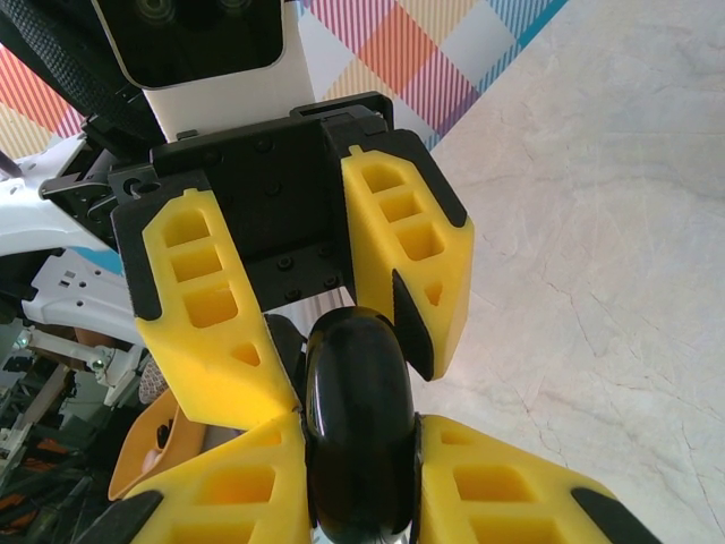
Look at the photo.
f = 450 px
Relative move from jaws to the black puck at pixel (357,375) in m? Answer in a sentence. The move that takes the tool tip to the black puck at pixel (357,375), in its own frame, is 0.001 m to the left, 0.022 m up and 0.005 m back.
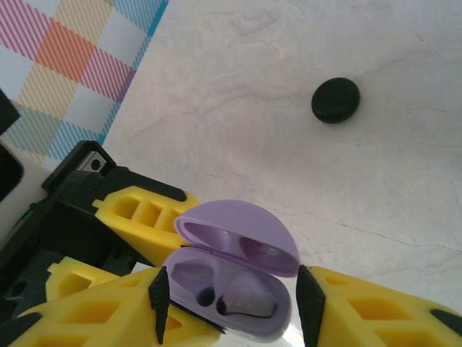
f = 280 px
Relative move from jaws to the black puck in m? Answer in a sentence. The move that takes the tool tip to the black puck, in its own frame, is 0.108 m to the right, 0.013 m up and 0.224 m forward.
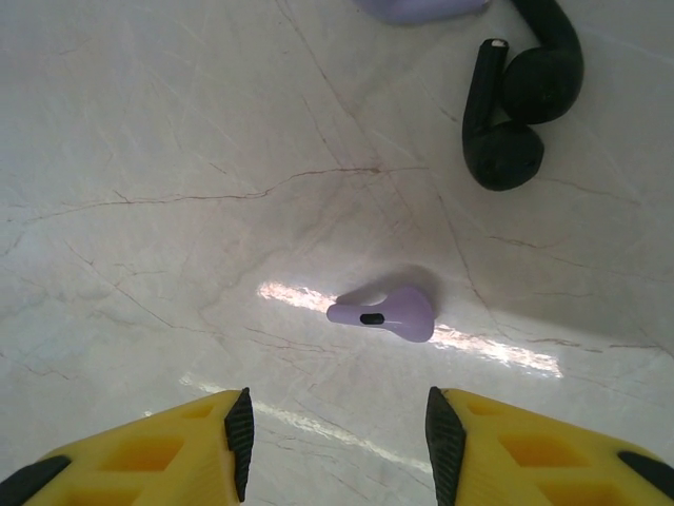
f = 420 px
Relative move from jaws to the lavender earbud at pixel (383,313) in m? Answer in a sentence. The move that takes the tool tip to the lavender earbud at pixel (383,313), in its own frame, is 0.012 m to the right, 0.008 m up and 0.026 m forward.
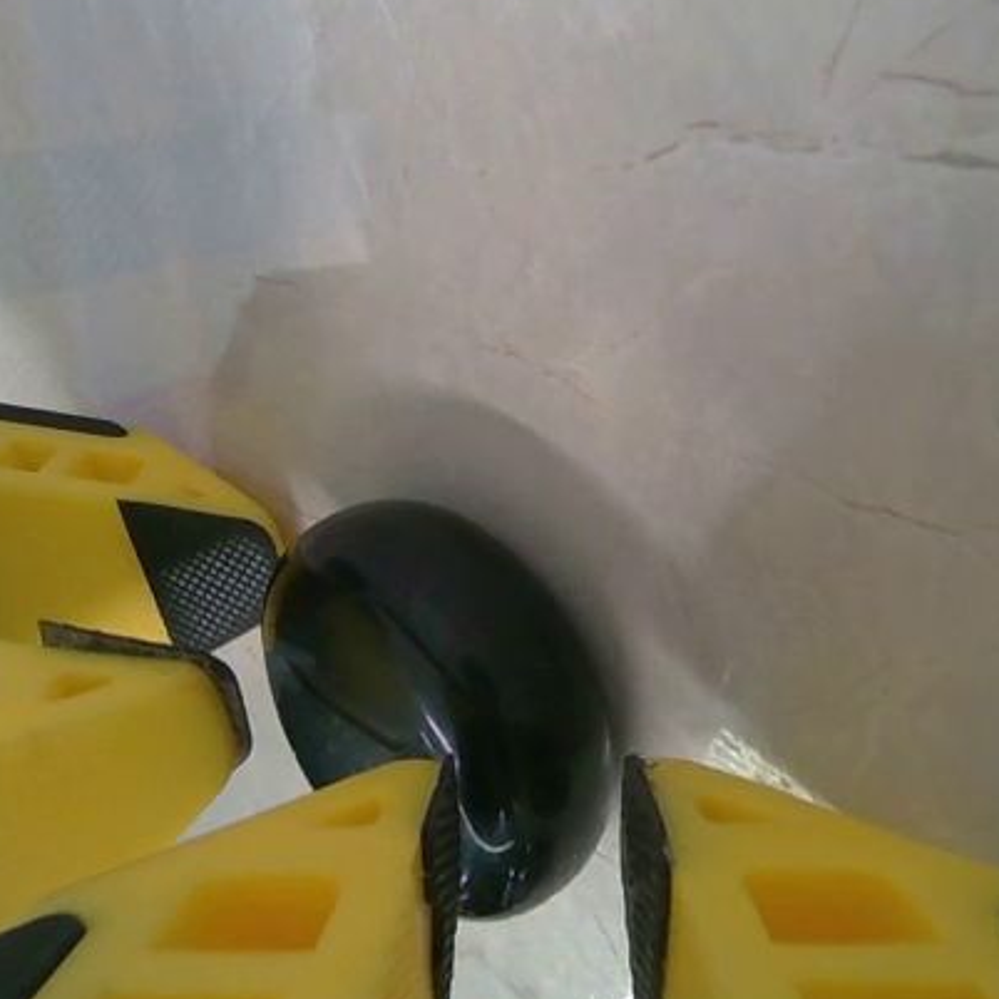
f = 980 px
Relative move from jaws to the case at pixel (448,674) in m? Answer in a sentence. The move that takes the tool tip to the case at pixel (448,674), in its own frame, is 0.009 m to the left, 0.010 m up and 0.008 m forward.
